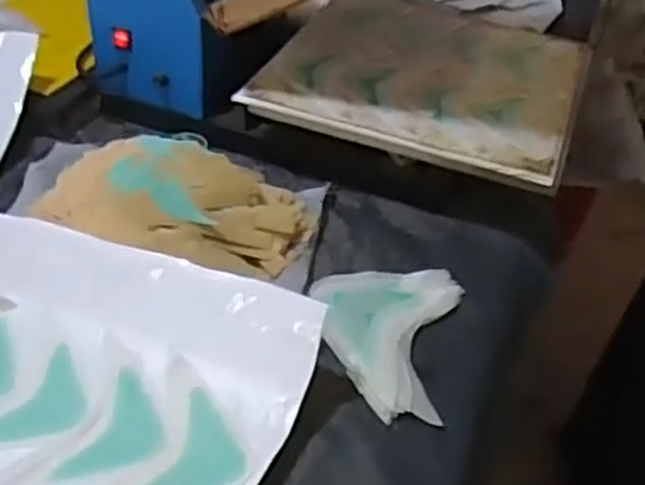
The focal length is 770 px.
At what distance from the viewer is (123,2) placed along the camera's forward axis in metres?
0.961

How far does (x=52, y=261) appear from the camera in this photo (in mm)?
775

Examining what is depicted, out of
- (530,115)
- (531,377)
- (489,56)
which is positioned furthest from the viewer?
(531,377)

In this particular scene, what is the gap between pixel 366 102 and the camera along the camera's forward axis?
93.8cm

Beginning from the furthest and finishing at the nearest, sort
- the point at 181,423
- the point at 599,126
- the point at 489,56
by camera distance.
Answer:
the point at 599,126 > the point at 489,56 > the point at 181,423

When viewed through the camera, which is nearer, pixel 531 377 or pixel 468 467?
pixel 468 467

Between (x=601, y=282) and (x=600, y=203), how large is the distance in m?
0.200

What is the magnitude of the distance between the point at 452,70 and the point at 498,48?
0.092 m

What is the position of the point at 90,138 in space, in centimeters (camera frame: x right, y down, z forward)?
(-31.4, -14.1, 104.4)

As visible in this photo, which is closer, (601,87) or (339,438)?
(339,438)

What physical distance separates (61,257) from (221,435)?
0.830 feet

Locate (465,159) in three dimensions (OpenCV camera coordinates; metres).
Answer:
(0.163, -0.095, 0.875)

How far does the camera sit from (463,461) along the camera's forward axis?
70.7 cm

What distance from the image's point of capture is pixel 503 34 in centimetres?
109.6

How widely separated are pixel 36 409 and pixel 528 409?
1.586m

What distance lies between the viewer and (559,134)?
2.984 feet

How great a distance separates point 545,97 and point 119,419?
623 millimetres

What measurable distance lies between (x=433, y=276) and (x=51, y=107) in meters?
0.529

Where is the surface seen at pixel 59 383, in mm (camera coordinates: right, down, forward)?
(-245, 132, 714)

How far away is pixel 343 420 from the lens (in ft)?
2.386

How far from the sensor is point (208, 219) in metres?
0.831

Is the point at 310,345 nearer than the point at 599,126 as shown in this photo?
Yes

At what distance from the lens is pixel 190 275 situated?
72.8 cm
